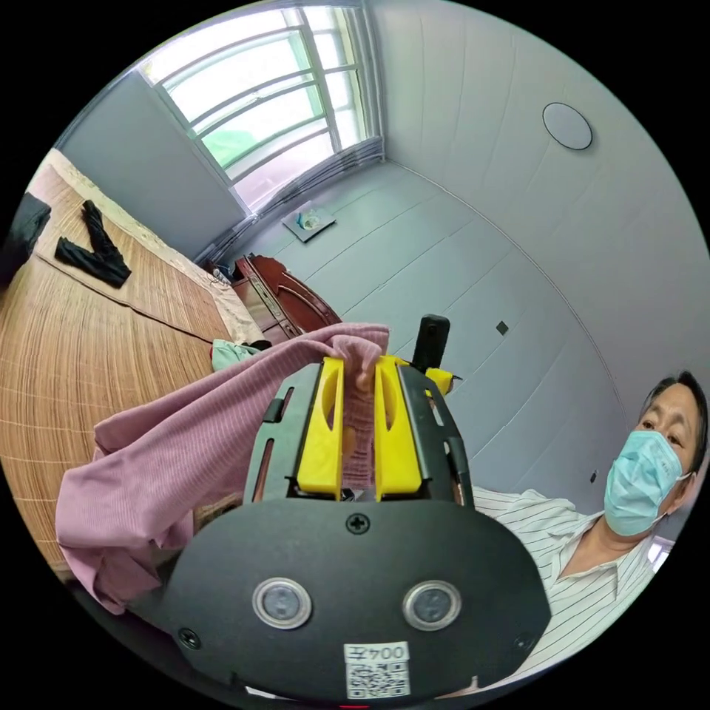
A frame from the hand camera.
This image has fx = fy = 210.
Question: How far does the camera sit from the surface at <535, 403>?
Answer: Around 172.0 cm.

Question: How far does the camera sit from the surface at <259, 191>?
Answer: Around 200.5 cm.

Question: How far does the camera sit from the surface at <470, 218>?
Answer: Around 217.4 cm.

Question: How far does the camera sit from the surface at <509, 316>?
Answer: Around 190.1 cm.

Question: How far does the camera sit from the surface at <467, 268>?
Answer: Around 203.2 cm.

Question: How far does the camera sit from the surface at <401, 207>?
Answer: Around 227.0 cm.

